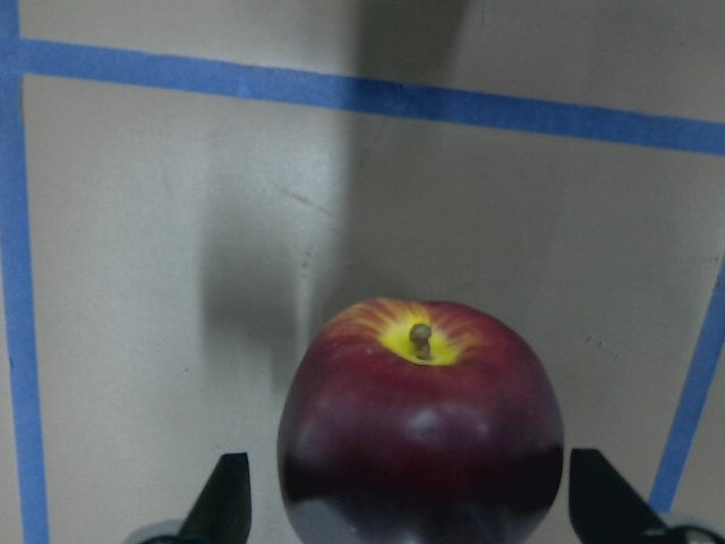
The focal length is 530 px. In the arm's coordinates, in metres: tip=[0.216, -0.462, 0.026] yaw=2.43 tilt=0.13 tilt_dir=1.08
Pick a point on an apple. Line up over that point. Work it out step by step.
Apple: at (419, 431)
Going straight down, the gripper lands at: (406, 462)
Gap right in the image ≈ 0.001 m
Gap up in the image ≈ 0.025 m
Image right, in the arm's axes = (cos(yaw), sin(yaw)) = (cos(2.43), sin(2.43)) = (-0.757, 0.653)
Image up, in the arm's axes = (-sin(yaw), cos(yaw)) = (-0.653, -0.757)
Move = gap right × image right + gap up × image up = 0.001 × (-0.757, 0.653) + 0.025 × (-0.653, -0.757) = (-0.017, -0.018) m
Target = tip + move = (0.216, -0.462) + (-0.017, -0.018) = (0.199, -0.480) m
Distance to move = √((-0.017)² + (-0.018)²) = 0.025 m
Lined up to begin with (within 0.02 m)? 0.025 ≥ 0.02, so no
